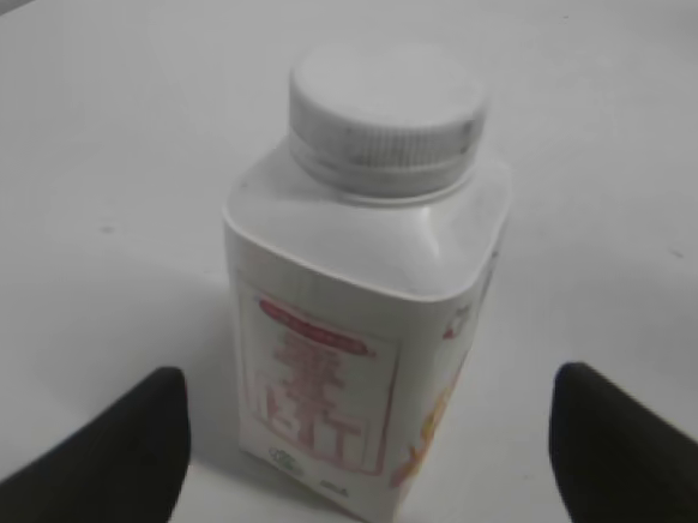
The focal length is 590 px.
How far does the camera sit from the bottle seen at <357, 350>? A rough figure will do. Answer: 5 inches
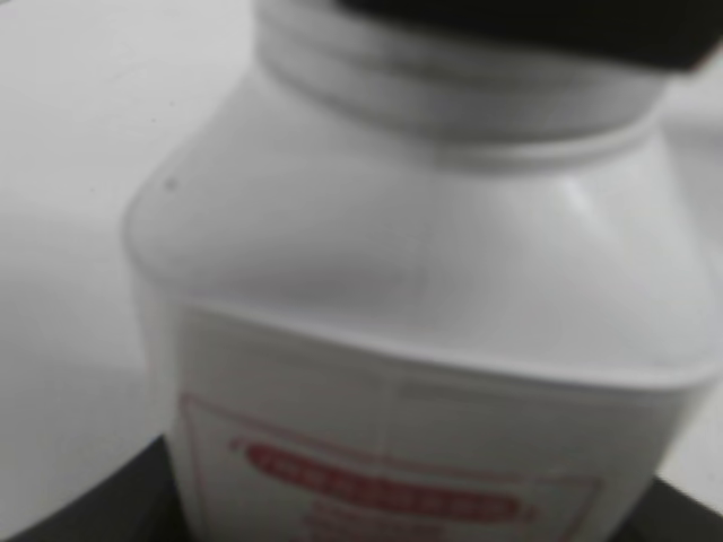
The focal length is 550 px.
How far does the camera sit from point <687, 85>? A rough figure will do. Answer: 13 inches
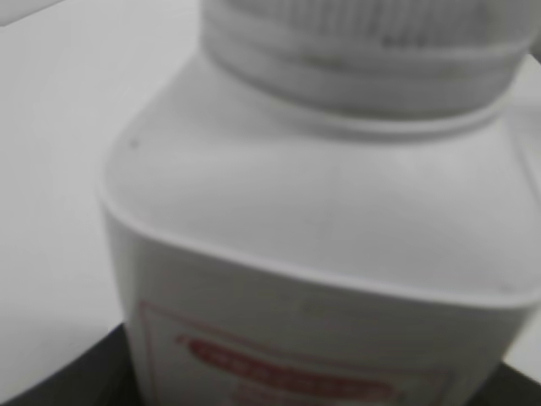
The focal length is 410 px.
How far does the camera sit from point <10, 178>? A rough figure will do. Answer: 9 inches
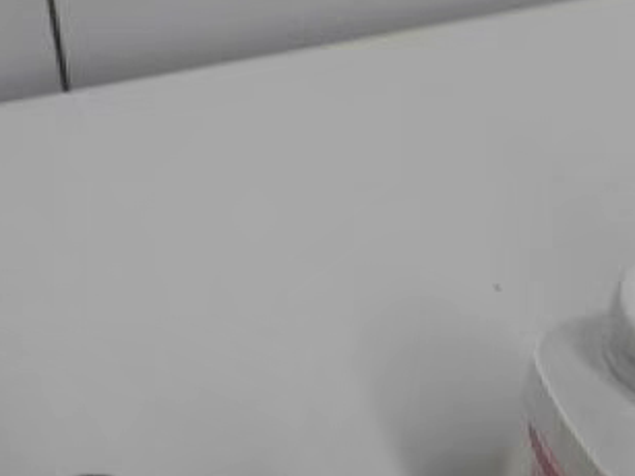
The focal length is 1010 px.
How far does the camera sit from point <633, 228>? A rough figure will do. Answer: 15 inches
